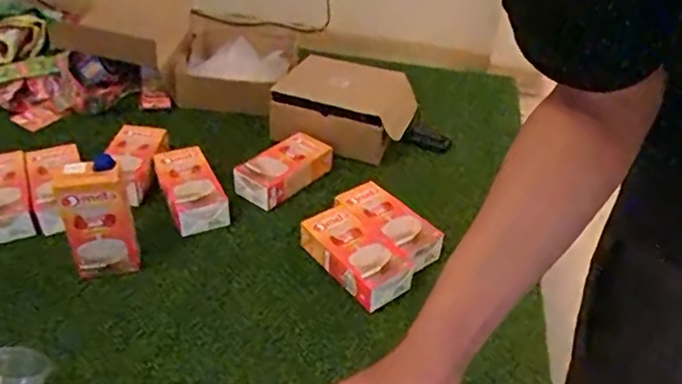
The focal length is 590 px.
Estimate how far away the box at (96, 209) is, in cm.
94.7
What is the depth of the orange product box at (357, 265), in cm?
103.0
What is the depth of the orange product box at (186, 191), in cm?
114.7
